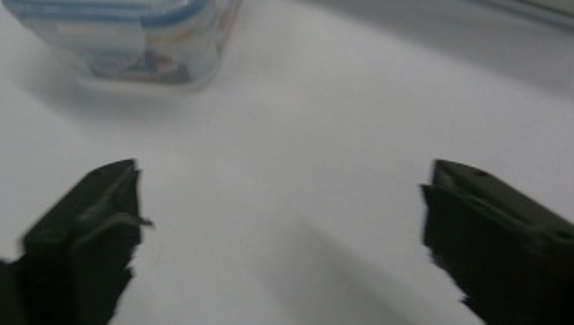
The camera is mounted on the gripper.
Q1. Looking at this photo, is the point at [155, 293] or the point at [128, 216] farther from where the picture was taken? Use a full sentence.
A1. Between the point at [155, 293] and the point at [128, 216], the object deeper in the scene is the point at [155, 293].

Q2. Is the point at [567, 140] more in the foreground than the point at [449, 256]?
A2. no

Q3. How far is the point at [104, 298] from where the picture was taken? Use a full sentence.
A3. The estimated depth of the point at [104, 298] from the camera is 0.071m.

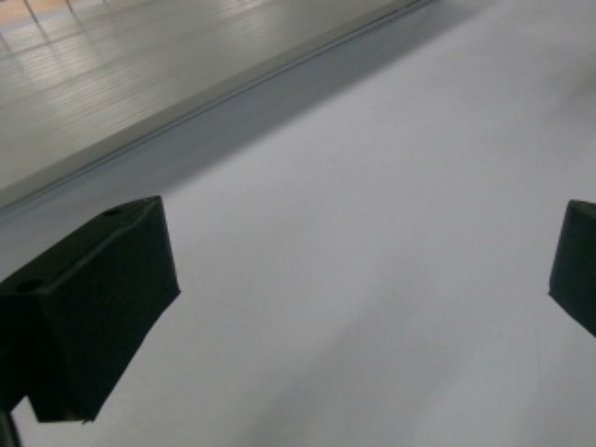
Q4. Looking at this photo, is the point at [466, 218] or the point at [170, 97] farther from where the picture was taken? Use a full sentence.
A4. Between the point at [466, 218] and the point at [170, 97], the object deeper in the scene is the point at [170, 97].

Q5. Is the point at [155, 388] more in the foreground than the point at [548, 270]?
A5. yes

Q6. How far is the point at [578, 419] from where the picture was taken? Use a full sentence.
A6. The estimated depth of the point at [578, 419] from the camera is 0.137m.

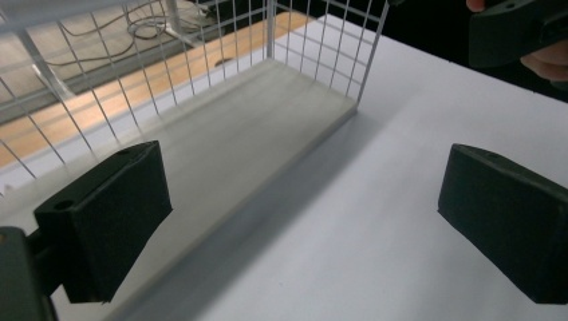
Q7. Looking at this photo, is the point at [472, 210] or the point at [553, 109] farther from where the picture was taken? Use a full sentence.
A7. Between the point at [472, 210] and the point at [553, 109], the object deeper in the scene is the point at [553, 109].

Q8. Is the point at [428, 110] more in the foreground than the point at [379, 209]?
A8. no

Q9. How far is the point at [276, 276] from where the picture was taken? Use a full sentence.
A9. The estimated depth of the point at [276, 276] from the camera is 0.227m.

